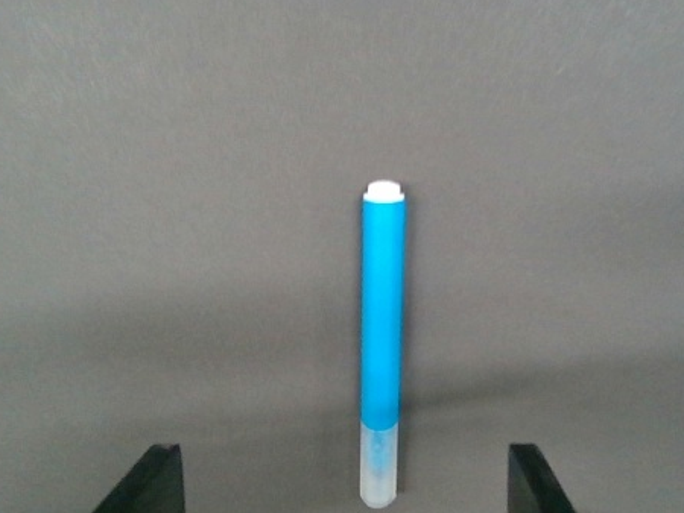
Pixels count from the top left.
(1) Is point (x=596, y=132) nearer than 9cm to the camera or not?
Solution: No
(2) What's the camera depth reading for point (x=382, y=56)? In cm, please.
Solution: 21.4cm
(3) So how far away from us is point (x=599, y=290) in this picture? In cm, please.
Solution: 22.5cm
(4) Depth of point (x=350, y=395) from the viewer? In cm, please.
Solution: 24.5cm
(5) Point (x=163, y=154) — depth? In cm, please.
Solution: 23.0cm
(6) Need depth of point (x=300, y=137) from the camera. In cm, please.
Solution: 22.4cm
